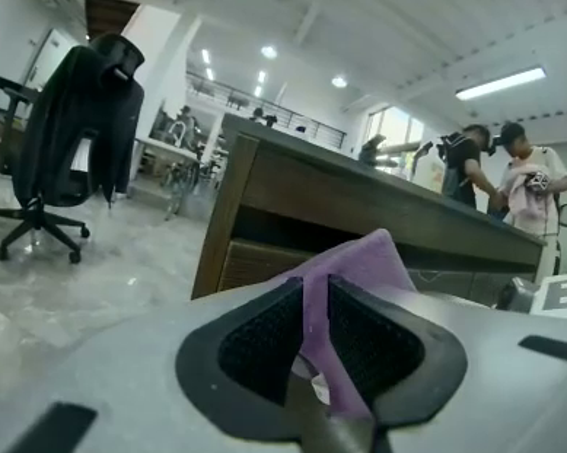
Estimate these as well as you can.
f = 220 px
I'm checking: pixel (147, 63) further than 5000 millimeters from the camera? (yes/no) No
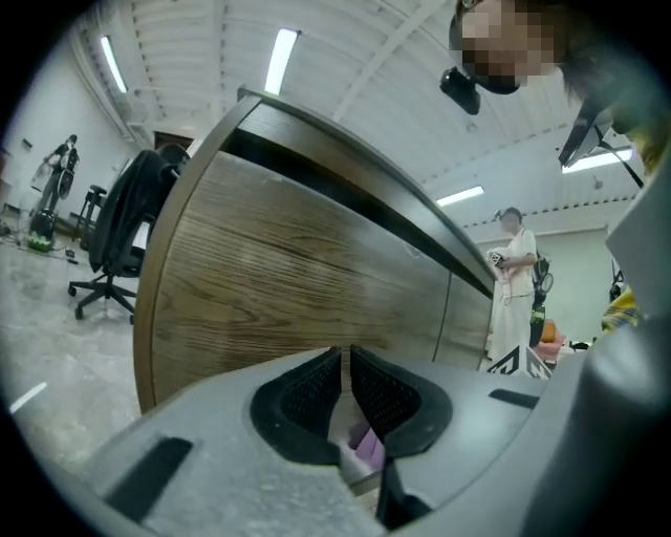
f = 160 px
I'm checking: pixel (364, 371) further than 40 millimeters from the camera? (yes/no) Yes
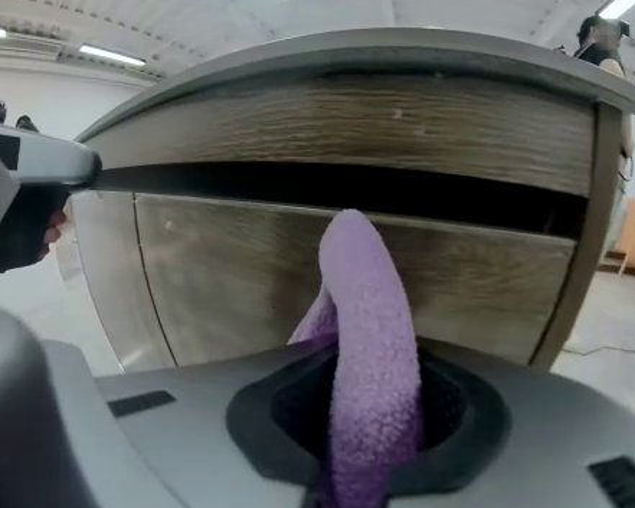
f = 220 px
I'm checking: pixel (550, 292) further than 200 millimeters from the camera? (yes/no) No
